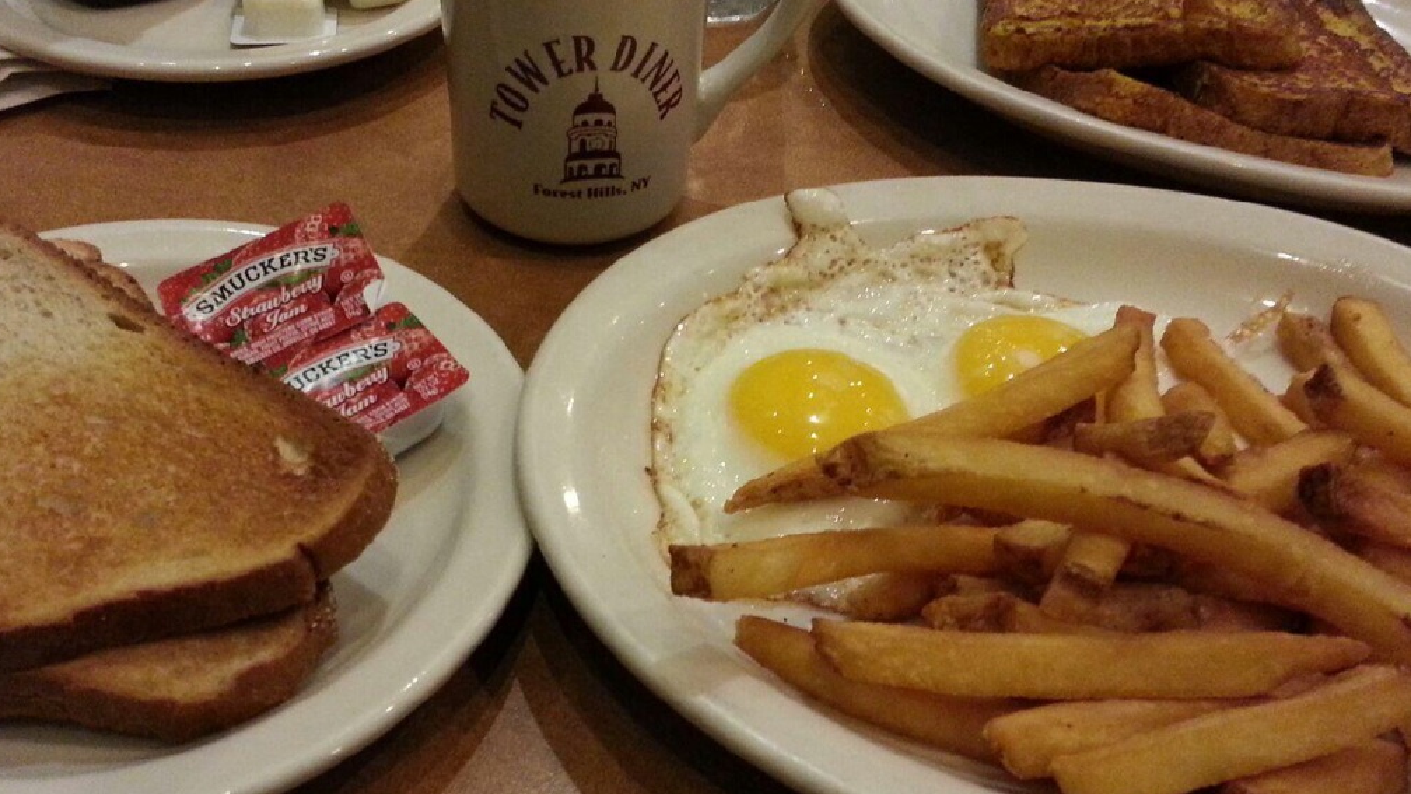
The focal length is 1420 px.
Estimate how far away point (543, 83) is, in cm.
33.0
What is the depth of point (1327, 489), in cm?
25.3
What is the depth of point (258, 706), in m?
0.246
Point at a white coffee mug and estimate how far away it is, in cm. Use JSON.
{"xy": [595, 35], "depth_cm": 32.2}
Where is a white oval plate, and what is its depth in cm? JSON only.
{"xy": [158, 25], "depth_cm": 42.8}
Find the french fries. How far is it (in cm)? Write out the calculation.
Location: (1077, 660)
Endpoints: (816, 644), (1358, 660)
Span in the image = √((1358 - 816)² + (660 - 644)²) = 542 px
Physical span ≈ 9.0 cm
Depth = focal length × physical span / span in the image = 1420 × 9.0 / 542 = 23.6 cm
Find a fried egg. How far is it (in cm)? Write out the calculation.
Location: (836, 363)
Endpoints: (653, 465), (1023, 238)
Span in the image = √((1023 - 653)² + (465 - 238)²) = 434 px
Physical span ≈ 10.1 cm
Depth = focal length × physical span / span in the image = 1420 × 10.1 / 434 = 33.0 cm
